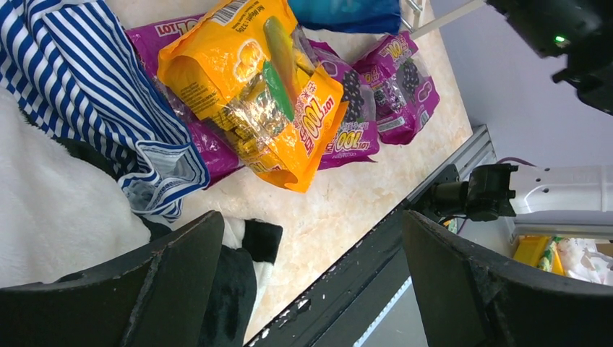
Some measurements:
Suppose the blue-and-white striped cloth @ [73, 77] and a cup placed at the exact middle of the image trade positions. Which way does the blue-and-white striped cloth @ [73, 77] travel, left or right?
right
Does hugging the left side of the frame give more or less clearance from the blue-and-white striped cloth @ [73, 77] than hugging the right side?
less
